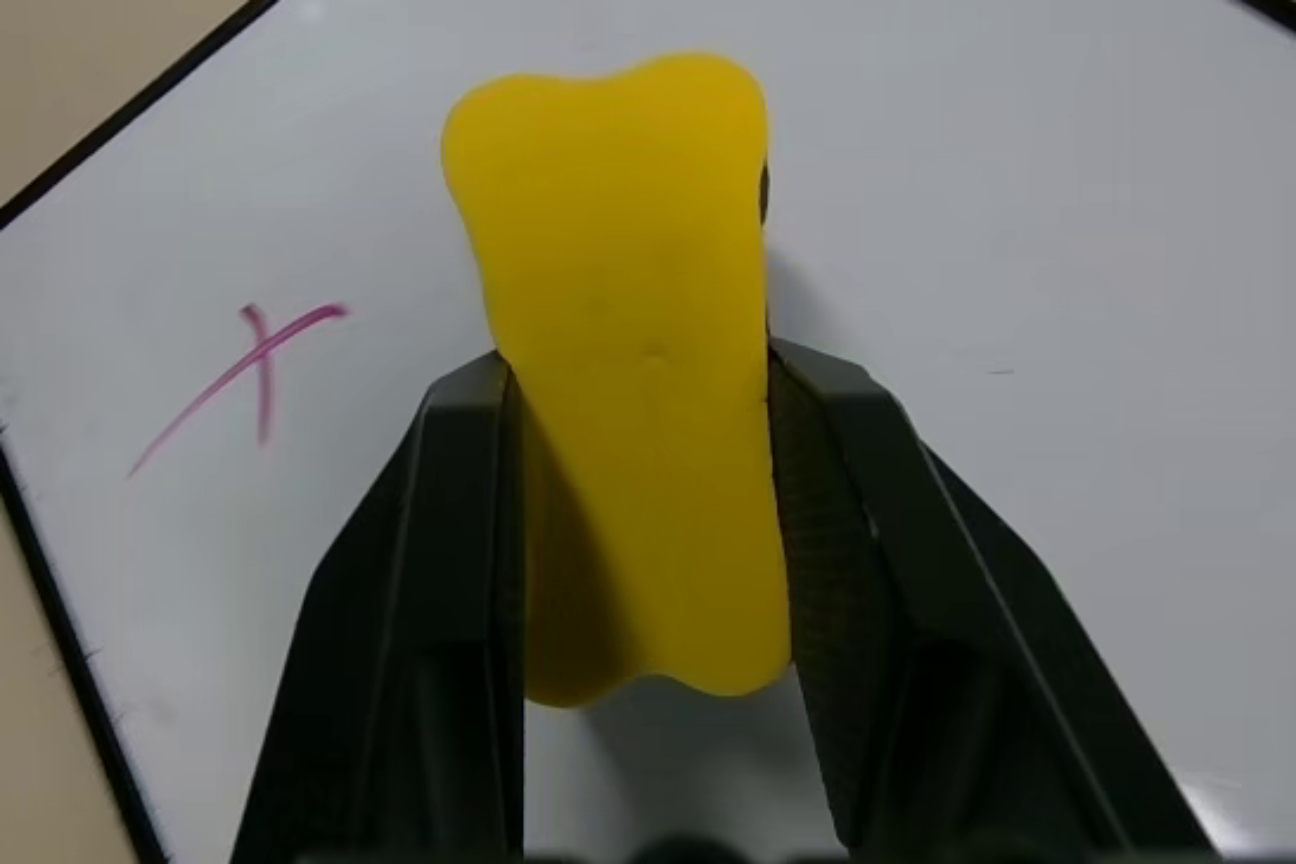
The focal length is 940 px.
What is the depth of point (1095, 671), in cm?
6.2
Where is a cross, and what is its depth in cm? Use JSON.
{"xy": [264, 356], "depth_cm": 15.6}
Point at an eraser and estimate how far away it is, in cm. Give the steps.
Pixel: (631, 356)
Endpoints: (600, 77), (641, 674)
Size in the image = sqrt((641 - 600)^2 + (674 - 77)^2) = 598 px
Actual size ≈ 6.2 cm
Depth = focal length * actual size / size in the image = 940 * 6.2 / 598 = 9.7 cm
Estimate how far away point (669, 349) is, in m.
0.093
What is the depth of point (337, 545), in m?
0.072
